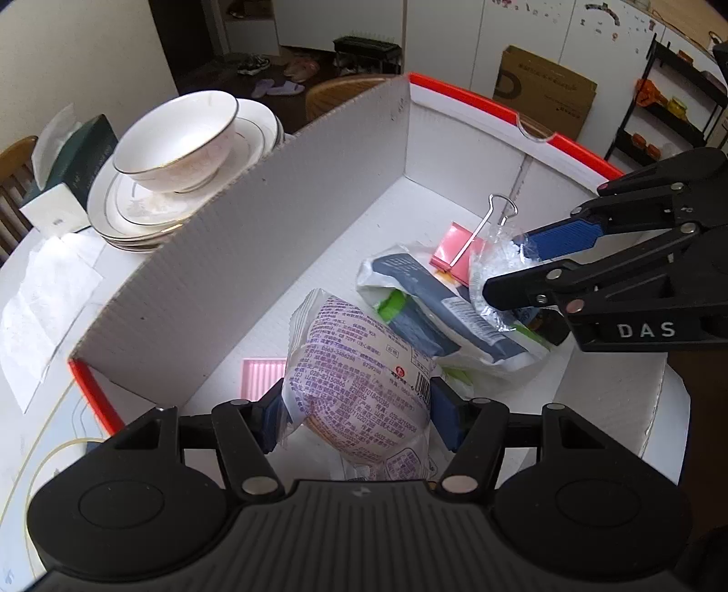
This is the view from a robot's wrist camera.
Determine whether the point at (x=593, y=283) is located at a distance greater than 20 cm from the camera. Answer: no
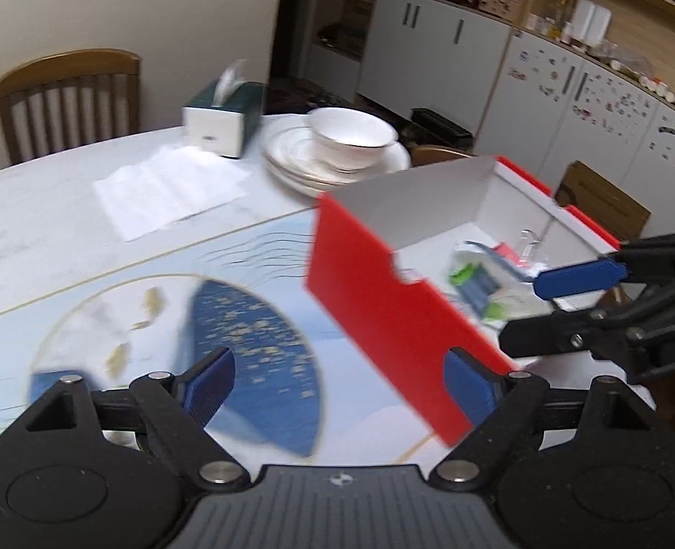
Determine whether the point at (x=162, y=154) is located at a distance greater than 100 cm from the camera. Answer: no
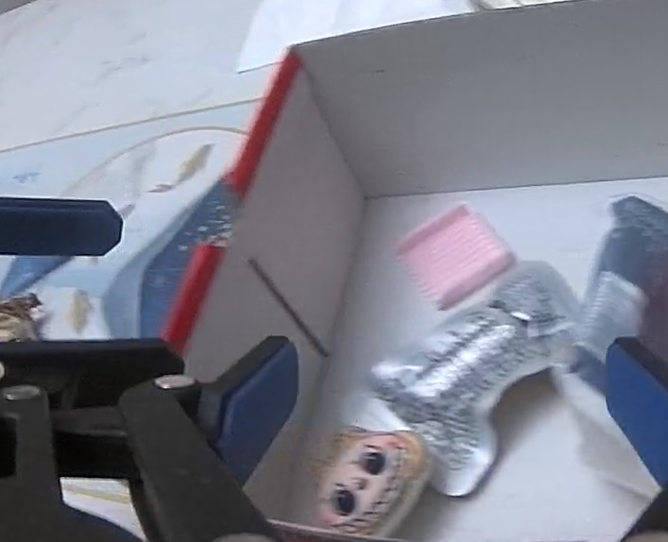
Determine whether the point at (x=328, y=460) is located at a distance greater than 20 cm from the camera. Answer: yes
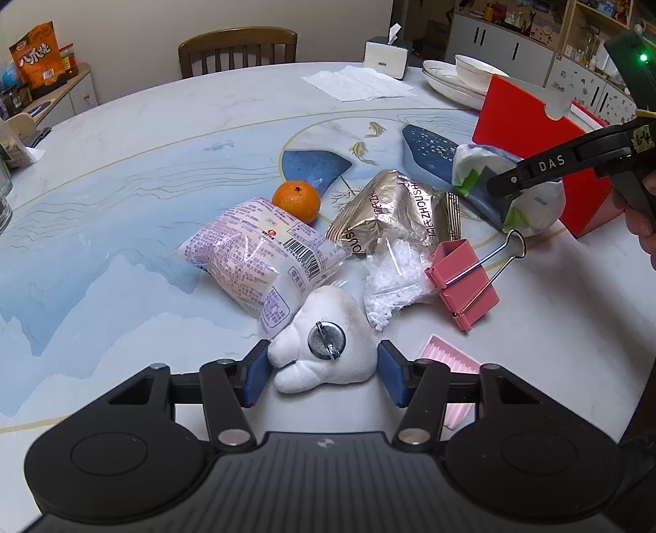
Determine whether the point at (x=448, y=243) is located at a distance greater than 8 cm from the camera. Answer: yes
